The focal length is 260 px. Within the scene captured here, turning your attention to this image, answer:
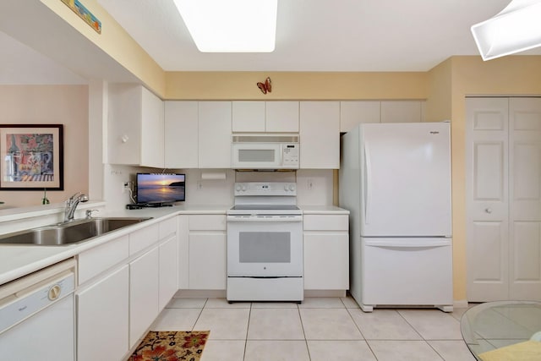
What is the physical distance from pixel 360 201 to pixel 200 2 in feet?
6.51

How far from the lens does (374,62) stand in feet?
8.93

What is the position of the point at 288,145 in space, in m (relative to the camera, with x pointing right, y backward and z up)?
(0.20, -2.91, 0.38)

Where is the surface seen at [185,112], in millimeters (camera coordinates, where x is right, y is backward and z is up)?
(-960, -2992, 773)

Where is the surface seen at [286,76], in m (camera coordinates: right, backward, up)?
(0.18, -2.94, 1.15)

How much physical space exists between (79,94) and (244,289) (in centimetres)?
286

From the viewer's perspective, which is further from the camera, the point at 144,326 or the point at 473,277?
the point at 473,277

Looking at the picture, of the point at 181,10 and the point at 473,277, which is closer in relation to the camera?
the point at 181,10

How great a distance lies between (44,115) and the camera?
3.04m

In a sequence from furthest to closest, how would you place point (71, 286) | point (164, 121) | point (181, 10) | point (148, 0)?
point (164, 121) > point (148, 0) > point (181, 10) > point (71, 286)

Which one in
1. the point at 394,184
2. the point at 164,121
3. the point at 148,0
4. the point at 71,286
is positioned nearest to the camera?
the point at 71,286

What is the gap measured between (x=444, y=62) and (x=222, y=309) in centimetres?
326

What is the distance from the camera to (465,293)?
2.55 metres

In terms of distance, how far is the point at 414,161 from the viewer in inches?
94.5

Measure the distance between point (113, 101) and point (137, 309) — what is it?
1852 mm

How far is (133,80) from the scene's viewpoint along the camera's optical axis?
2.41 m

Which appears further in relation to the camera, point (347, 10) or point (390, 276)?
point (390, 276)

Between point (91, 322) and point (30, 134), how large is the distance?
9.20 ft

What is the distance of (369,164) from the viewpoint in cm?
240

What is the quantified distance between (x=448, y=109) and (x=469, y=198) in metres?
0.89

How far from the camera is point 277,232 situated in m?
2.65

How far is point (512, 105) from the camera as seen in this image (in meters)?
2.55

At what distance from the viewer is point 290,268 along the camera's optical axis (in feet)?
8.64
